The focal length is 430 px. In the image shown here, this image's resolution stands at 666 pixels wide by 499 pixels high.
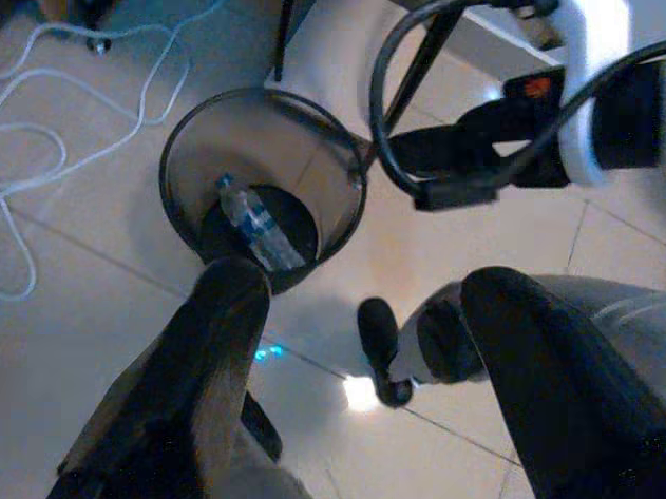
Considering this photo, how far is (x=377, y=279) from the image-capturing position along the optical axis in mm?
749

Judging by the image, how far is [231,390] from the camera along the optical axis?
0.079 m

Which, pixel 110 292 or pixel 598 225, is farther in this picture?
pixel 598 225

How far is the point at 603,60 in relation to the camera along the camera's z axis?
17.3cm

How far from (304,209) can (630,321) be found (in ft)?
1.783

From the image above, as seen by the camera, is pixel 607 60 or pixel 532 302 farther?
pixel 607 60

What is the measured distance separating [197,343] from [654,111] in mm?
189

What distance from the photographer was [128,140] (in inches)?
28.15

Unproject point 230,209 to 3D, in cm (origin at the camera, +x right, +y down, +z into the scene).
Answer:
(-15.8, -6.2, 66.2)

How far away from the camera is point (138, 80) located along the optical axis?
73.9 cm

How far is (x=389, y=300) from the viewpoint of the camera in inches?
29.32

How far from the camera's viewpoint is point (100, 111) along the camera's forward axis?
71.7 centimetres

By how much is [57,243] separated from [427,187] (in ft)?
2.257

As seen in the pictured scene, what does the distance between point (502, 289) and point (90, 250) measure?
717 mm

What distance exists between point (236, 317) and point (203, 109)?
0.487 m

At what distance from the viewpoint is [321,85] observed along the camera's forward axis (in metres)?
0.750

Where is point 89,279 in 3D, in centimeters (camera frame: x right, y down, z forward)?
(-38.0, 4.6, 66.4)

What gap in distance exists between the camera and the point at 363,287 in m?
0.742

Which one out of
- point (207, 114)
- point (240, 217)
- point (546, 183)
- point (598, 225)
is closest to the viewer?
point (546, 183)

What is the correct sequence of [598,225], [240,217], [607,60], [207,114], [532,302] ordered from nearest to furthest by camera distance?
1. [532,302]
2. [607,60]
3. [207,114]
4. [240,217]
5. [598,225]

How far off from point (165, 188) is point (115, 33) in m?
0.452

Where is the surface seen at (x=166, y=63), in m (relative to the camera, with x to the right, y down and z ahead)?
(-0.295, -0.329, 0.754)

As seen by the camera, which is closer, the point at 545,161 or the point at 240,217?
the point at 545,161
